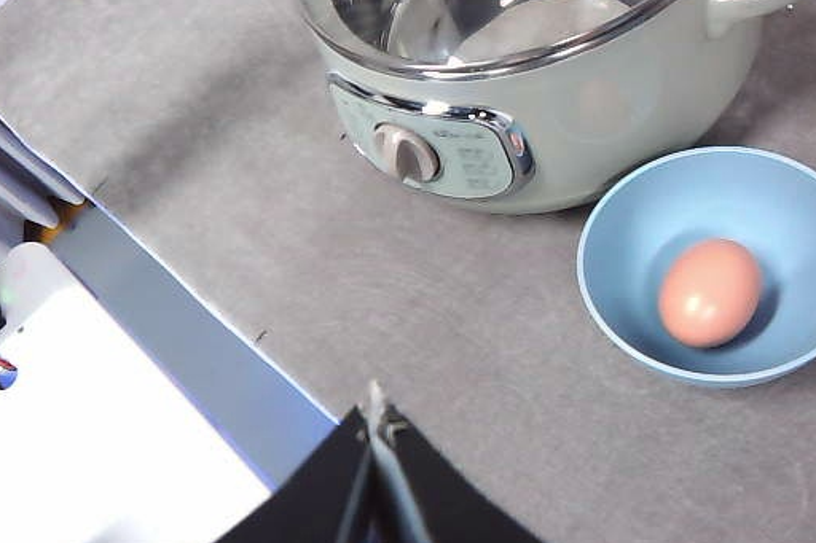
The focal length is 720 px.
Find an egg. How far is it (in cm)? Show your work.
Location: (711, 285)
Opposite edges: (679, 340), (742, 246)
Apparent span = sqrt((742 - 679)^2 + (340 - 246)^2) = 113 px
True span ≈ 5.4 cm
Depth = focal length * true span / apparent span = 720 * 5.4 / 113 = 34.4 cm
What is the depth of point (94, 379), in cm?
49.9
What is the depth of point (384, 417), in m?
0.123
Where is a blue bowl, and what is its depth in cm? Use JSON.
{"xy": [757, 198], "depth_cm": 35.6}
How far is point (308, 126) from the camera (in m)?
0.530
